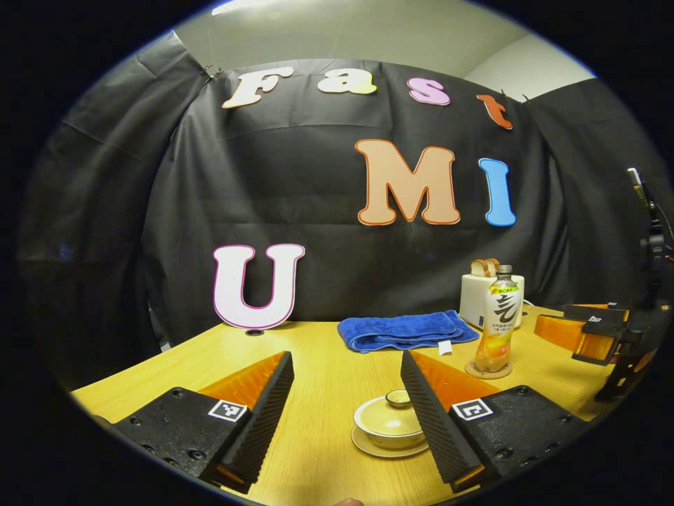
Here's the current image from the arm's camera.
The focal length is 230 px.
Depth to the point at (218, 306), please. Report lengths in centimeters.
roughly 57.3 cm
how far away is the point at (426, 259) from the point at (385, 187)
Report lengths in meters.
roughly 0.280 m
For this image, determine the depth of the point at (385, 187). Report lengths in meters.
roughly 0.635 m
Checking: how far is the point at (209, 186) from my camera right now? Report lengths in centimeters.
roughly 62.4 cm
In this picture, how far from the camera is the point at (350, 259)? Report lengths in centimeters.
roughly 65.1 cm
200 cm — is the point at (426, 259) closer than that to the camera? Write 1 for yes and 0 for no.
1
